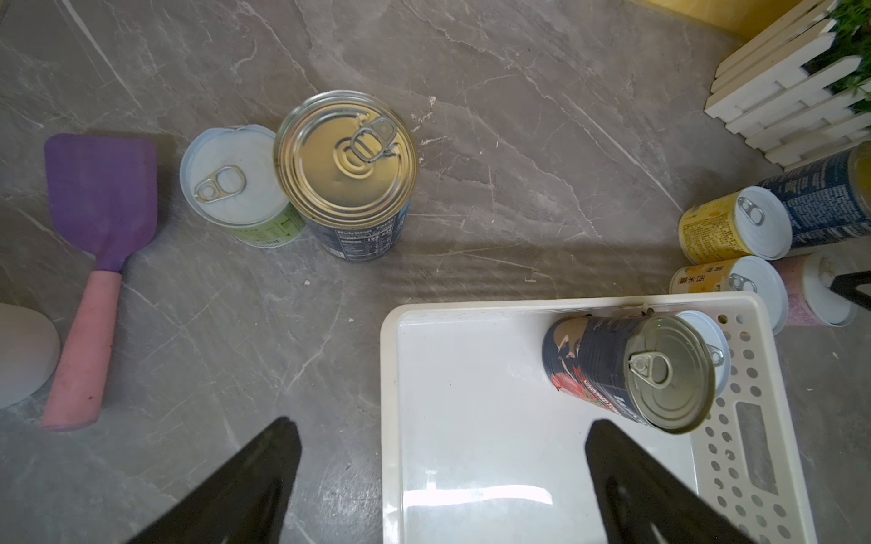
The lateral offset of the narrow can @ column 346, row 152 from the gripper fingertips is 5.7 centimetres to the left.
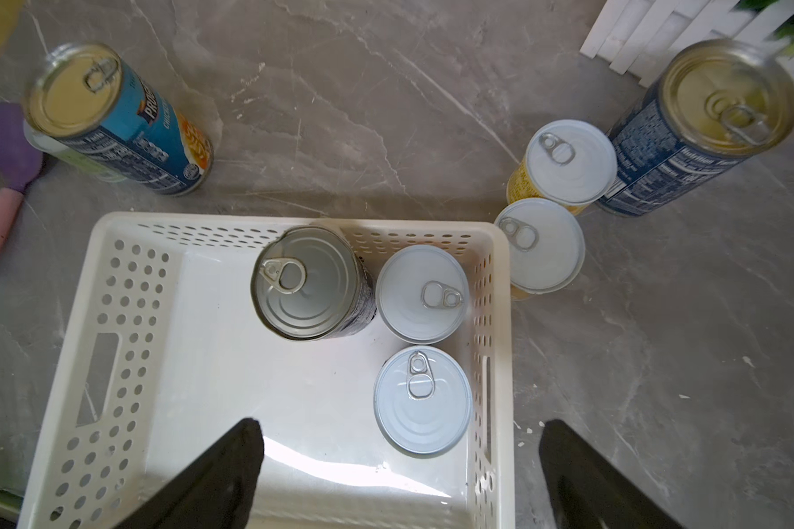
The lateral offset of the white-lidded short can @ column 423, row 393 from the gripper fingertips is 2.1 centimetres to the right.
